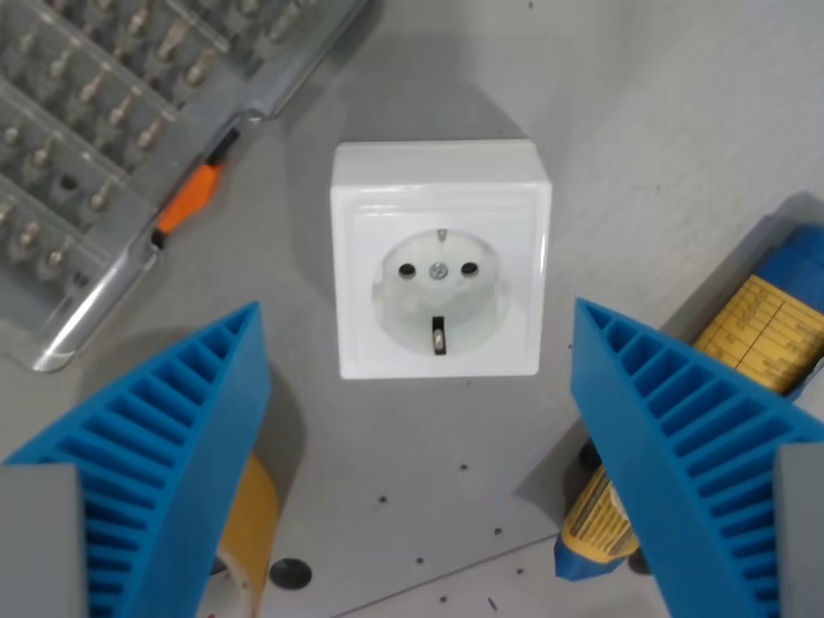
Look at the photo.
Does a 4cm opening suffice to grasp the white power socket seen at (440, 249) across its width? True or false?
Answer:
False.
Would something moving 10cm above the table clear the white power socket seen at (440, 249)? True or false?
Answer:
True.
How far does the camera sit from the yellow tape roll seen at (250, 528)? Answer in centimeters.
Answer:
Around 27.9cm.
